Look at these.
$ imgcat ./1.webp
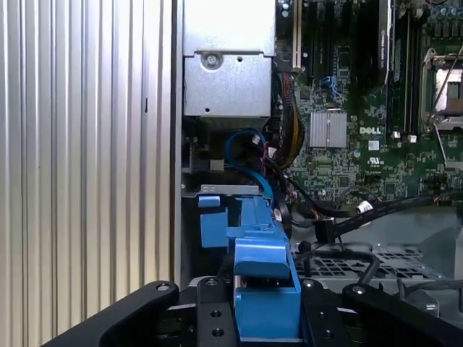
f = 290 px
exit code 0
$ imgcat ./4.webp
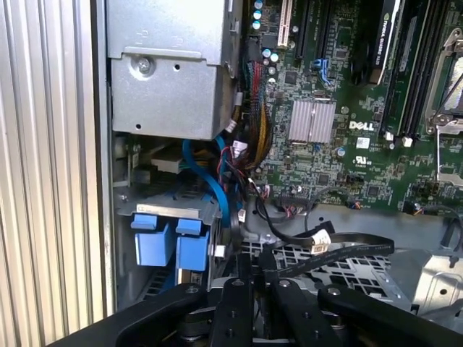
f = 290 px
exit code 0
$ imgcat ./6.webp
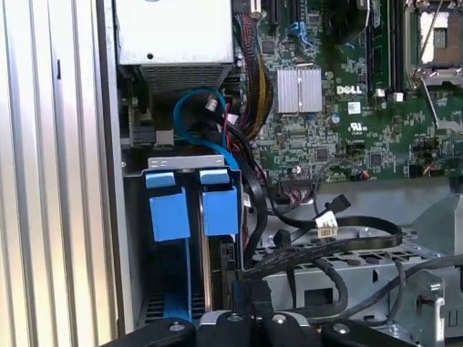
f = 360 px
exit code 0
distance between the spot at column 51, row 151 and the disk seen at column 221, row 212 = 216 mm
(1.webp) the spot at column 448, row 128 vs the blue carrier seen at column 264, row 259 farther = The spot at column 448, row 128
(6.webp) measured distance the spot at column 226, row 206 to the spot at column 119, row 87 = 93 mm
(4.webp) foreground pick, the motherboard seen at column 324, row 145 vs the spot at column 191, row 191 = The spot at column 191, row 191
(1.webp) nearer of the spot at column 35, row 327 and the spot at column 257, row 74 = The spot at column 257, row 74
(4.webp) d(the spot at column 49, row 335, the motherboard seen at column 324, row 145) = 483 mm
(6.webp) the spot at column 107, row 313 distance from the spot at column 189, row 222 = 204 mm
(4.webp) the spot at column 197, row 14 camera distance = 155 mm
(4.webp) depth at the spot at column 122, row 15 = 157 mm
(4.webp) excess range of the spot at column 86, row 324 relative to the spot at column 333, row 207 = 78 mm
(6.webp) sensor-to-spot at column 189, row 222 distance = 216 mm
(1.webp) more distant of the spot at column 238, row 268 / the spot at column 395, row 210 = The spot at column 395, row 210
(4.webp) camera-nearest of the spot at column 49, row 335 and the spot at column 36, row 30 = The spot at column 36, row 30
